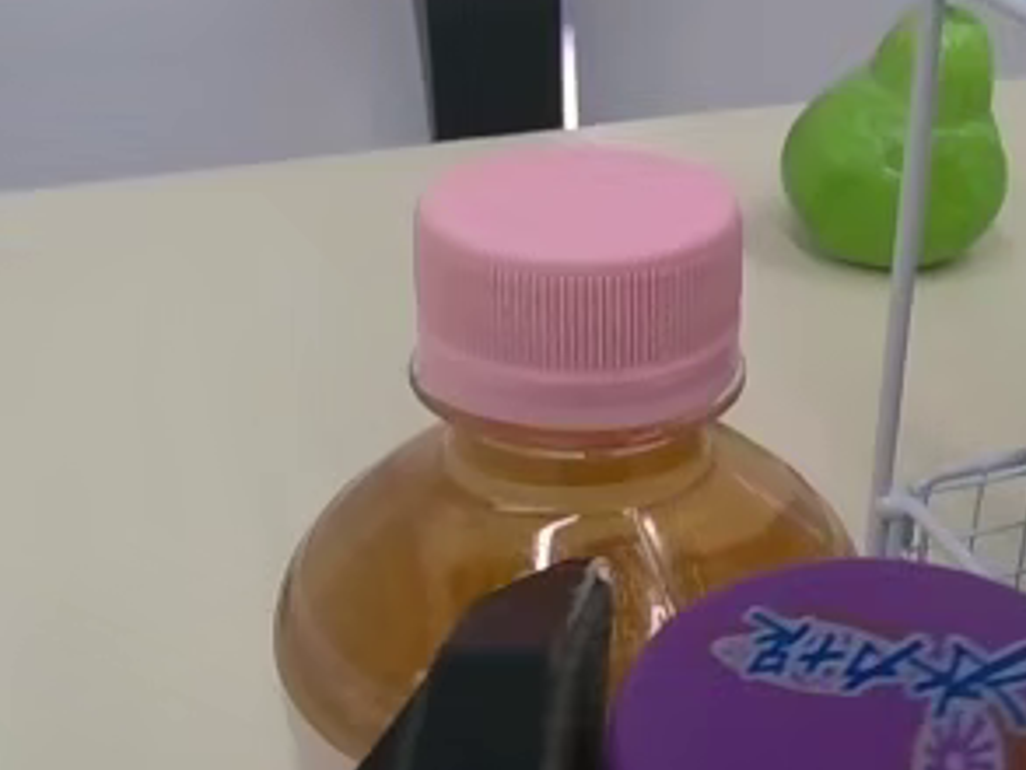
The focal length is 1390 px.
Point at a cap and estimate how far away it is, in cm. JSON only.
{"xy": [572, 264], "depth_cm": 10.3}
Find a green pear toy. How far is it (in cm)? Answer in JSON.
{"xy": [842, 148], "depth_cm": 44.5}
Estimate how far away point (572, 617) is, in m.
0.083
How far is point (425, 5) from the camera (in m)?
0.676
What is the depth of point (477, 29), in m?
0.691
